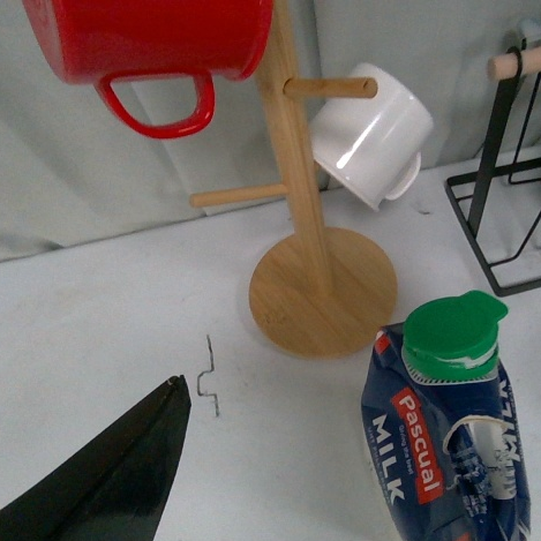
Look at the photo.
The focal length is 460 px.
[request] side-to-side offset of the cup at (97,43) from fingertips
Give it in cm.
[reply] Left: 8 centimeters
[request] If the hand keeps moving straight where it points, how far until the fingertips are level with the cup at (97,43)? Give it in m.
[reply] 0.09 meters
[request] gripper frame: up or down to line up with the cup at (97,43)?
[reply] Up
